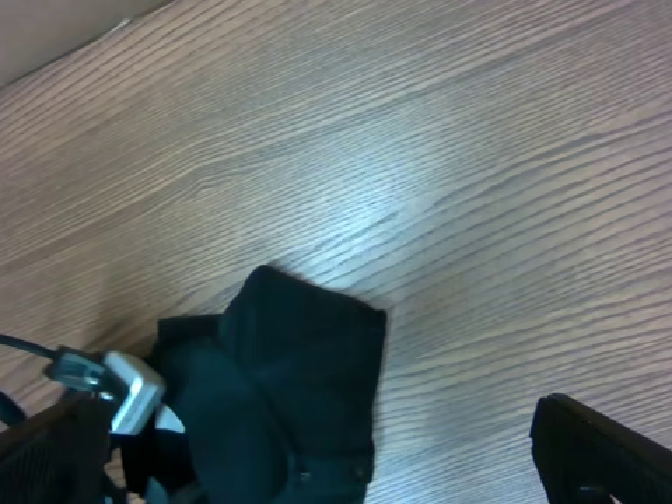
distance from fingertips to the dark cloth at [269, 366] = 10.2 inches
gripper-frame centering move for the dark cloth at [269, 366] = left by 1.5 inches, down by 6.0 inches
